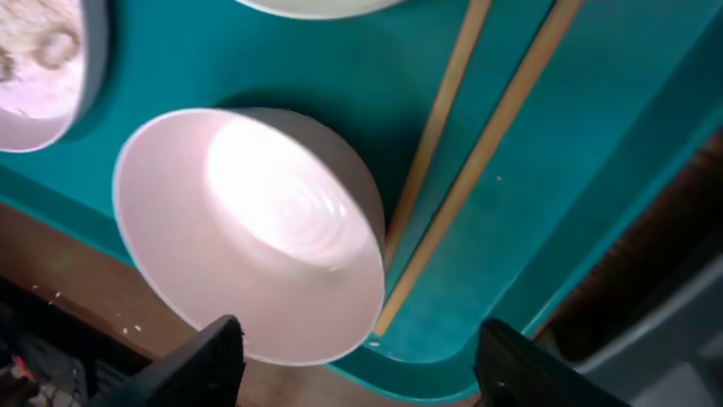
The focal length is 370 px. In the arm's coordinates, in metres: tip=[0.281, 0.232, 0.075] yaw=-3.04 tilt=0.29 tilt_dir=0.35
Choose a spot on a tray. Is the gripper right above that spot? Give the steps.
Tray: pixel (606, 133)
Where the gripper would land: (385, 261)
Gap right in the picture ~ 0.068 m
Gap up in the picture ~ 0.036 m
Picture right, in the arm's axes = (cos(yaw), sin(yaw)) = (cos(-3.04), sin(-3.04)) = (-0.995, -0.101)
Picture up, in the arm's axes = (-sin(yaw), cos(yaw)) = (0.101, -0.995)
Move = gap right * picture right + gap up * picture up = 0.068 * (-0.995, -0.101) + 0.036 * (0.101, -0.995) = (-0.064, -0.043) m
Goal = tip + move = (0.281, 0.232) + (-0.064, -0.043) = (0.217, 0.189) m
Distance to move = sqrt((-0.064)**2 + (-0.043)**2) = 0.077 m
Lined up (within 0.02 m)? 0.077 >= 0.02, so no
